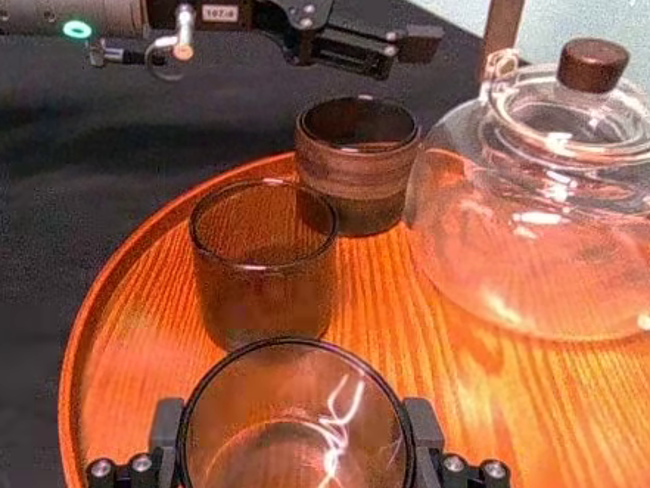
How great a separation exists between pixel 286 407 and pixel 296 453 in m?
0.015

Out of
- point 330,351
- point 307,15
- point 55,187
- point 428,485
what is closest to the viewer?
point 428,485

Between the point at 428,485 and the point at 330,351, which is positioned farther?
the point at 330,351

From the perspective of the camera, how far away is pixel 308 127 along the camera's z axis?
1.149 ft

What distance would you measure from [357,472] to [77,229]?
24.6cm

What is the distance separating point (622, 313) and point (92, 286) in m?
0.250

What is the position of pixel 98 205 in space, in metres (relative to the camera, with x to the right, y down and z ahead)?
(-0.150, -0.025, 0.373)

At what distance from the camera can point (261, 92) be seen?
51.3 centimetres

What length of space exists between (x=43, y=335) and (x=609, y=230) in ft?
0.878

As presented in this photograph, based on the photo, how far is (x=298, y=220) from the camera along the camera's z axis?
299mm

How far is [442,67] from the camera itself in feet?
1.855

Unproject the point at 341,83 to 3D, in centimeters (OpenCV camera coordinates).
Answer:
(1.4, -14.7, 53.2)

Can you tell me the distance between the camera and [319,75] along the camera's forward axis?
21.32 inches

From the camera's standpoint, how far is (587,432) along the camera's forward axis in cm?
25.0

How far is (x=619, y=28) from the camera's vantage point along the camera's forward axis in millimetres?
484

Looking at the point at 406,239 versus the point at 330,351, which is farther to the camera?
the point at 406,239

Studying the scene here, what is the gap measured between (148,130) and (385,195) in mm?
222

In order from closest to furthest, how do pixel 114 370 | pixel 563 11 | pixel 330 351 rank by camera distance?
1. pixel 330 351
2. pixel 114 370
3. pixel 563 11

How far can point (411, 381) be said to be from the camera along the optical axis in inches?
10.53

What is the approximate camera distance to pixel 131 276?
31.4 centimetres

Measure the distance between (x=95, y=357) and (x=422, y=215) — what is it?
17.5 cm

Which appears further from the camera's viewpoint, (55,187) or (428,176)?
(55,187)

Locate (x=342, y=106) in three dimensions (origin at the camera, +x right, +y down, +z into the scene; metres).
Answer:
(0.011, -0.086, 0.366)
